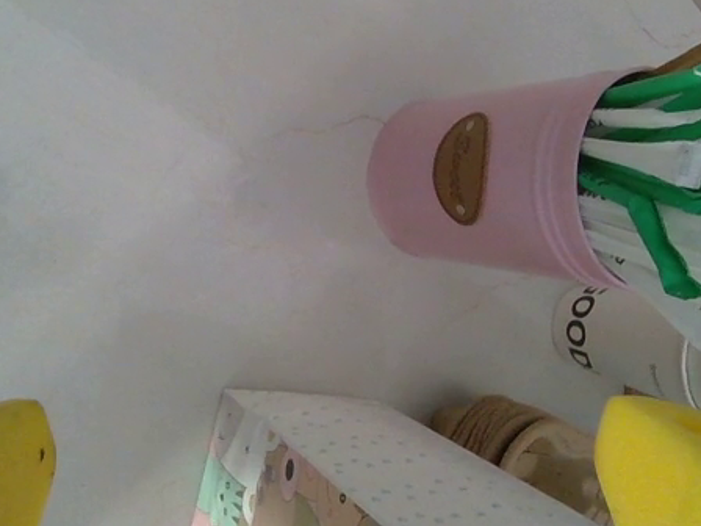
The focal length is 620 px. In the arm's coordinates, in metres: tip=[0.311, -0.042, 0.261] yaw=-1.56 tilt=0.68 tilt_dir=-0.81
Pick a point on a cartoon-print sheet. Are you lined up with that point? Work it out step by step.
Cartoon-print sheet: pixel (273, 517)
Where the gripper would land, going straight down: (71, 272)
Gap right in the picture: about 0.067 m
Gap up in the picture: about -0.103 m
Picture right, in the arm's axes = (cos(yaw), sin(yaw)) = (cos(-1.56), sin(-1.56)) = (0.011, -1.000)
Picture up, in the arm's axes = (-sin(yaw), cos(yaw)) = (1.000, 0.011)
Move = gap right * picture right + gap up * picture up = 0.067 * (0.011, -1.000) + (-0.103) * (1.000, 0.011) = (-0.102, -0.068) m
Goal = tip + move = (0.311, -0.042) + (-0.102, -0.068) = (0.209, -0.110) m
Distance to move = sqrt((-0.102)^2 + (-0.068)^2) = 0.123 m
Lined up (within 0.02 m)? 0.123 >= 0.02, so no
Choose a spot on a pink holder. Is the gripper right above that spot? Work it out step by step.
Pink holder: pixel (471, 172)
Where the gripper would land, going straight down: (71, 272)
Gap right in the picture: about 0.175 m
Gap up in the picture: about 0.046 m
Picture right, in the arm's axes = (cos(yaw), sin(yaw)) = (cos(-1.56), sin(-1.56)) = (0.011, -1.000)
Picture up, in the arm's axes = (-sin(yaw), cos(yaw)) = (1.000, 0.011)
Move = gap right * picture right + gap up * picture up = 0.175 * (0.011, -1.000) + 0.046 * (1.000, 0.011) = (0.048, -0.174) m
Goal = tip + move = (0.311, -0.042) + (0.048, -0.174) = (0.359, -0.216) m
Distance to move = sqrt(0.048^2 + (-0.174)^2) = 0.180 m
Lined up (within 0.02 m)? 0.180 >= 0.02, so no
